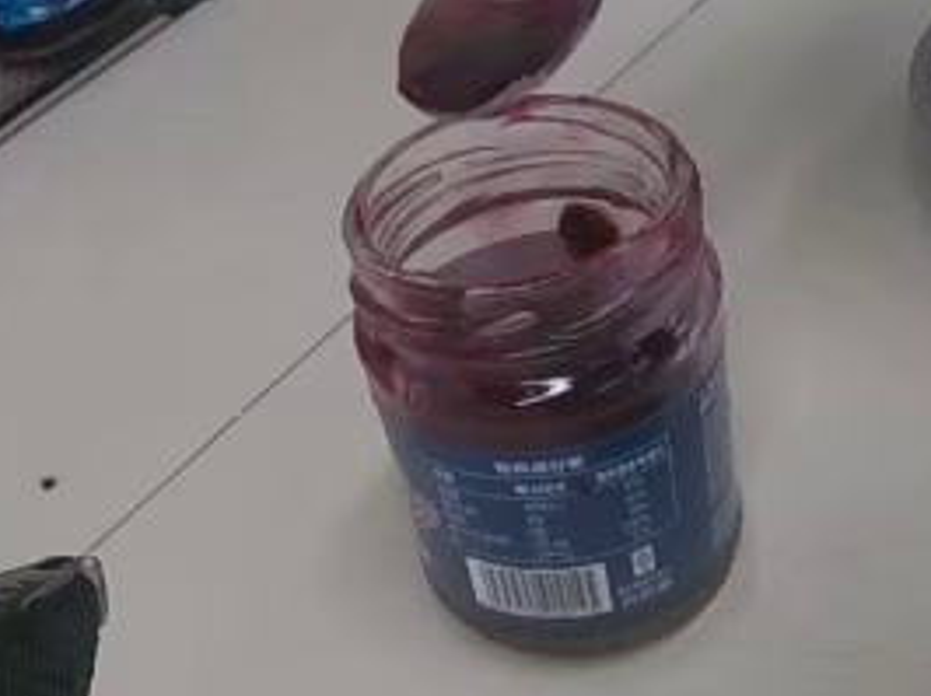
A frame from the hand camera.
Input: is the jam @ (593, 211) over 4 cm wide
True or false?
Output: True
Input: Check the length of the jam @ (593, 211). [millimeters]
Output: Looks like 88 mm.
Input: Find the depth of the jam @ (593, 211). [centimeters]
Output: 20.6 cm or so.
